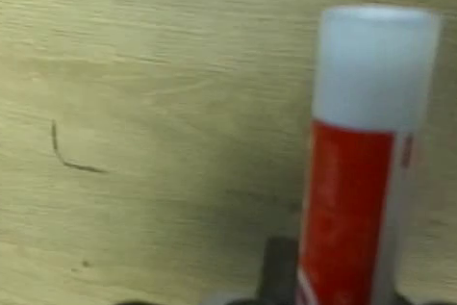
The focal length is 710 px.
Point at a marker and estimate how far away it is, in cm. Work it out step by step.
Pixel: (358, 200)
Opposite edges: (303, 207), (399, 224)
Span in pixels = √((399 - 303)² + (224 - 207)²) = 97 px
Physical span ≈ 1.6 cm
Depth = focal length · physical span / span in pixels = 710 · 1.6 / 97 = 11.7 cm
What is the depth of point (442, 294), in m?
0.38
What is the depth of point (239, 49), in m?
0.32
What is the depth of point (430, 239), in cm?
36.2
